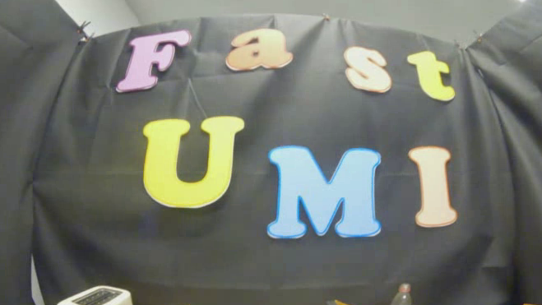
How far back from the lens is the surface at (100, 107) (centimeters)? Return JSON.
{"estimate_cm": 91.1}
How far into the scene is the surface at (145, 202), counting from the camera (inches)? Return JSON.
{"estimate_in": 31.1}
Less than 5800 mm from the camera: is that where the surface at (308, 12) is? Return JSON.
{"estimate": true}
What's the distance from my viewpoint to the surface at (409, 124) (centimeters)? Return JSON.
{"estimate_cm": 91.3}
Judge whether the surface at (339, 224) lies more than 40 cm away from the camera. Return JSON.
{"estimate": true}
